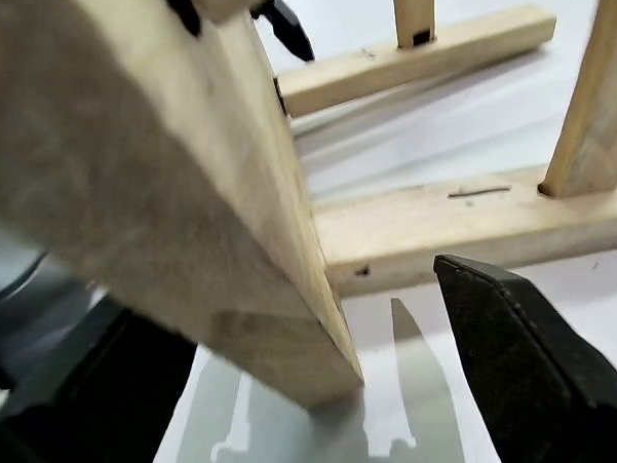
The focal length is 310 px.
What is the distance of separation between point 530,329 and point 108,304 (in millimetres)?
83

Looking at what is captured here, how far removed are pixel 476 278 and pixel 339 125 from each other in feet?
0.646

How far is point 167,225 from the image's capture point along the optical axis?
49 mm

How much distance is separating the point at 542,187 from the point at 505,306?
9.5 cm

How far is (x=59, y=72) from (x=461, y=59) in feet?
0.879

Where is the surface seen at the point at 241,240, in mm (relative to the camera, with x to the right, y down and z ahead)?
(-11, 2, 53)

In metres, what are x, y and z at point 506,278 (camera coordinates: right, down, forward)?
(0.044, 0.011, 0.068)

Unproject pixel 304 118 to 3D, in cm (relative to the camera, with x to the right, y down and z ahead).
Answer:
(-0.3, -9.4, 26.5)

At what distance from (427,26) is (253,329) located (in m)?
0.245

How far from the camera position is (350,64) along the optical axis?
23.6 centimetres

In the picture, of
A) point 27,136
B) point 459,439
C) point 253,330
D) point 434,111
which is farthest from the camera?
point 434,111

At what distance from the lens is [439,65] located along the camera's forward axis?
0.235 meters

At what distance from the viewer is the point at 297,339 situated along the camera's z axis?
0.073 m

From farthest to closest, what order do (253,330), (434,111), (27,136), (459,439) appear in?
(434,111), (459,439), (253,330), (27,136)

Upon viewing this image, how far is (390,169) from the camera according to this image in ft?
0.649

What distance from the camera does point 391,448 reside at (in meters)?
0.102

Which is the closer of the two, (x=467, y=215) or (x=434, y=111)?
(x=467, y=215)

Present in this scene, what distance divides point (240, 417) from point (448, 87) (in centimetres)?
25.6

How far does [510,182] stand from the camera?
0.136 m

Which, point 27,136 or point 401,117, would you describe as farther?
point 401,117

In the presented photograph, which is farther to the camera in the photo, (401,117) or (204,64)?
(401,117)

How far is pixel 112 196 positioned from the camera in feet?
0.150

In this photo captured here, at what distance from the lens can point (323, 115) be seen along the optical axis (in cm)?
26.1
